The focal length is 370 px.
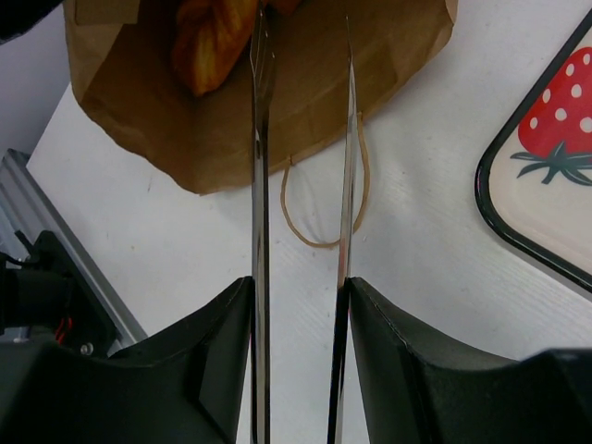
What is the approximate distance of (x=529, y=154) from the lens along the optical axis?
233 millimetres

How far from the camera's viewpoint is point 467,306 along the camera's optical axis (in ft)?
0.784

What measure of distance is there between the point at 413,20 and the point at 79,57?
0.752ft

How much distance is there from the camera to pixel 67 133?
51.1 centimetres

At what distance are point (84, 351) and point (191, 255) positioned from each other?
0.539ft

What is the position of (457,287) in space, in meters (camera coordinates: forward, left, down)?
(0.244, -0.104, 0.040)

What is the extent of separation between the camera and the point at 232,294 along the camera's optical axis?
0.121 metres

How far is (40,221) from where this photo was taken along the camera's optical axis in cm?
49.8

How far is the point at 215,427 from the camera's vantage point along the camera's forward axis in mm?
85

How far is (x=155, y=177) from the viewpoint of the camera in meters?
0.405

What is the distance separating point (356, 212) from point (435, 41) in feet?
0.434

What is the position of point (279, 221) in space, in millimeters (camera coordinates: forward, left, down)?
(318, 21, -5)

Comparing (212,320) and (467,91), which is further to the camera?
(467,91)

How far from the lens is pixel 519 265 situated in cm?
22.9

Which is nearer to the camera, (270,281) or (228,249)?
(270,281)

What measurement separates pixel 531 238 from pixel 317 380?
18.0cm

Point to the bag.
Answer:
(186, 139)
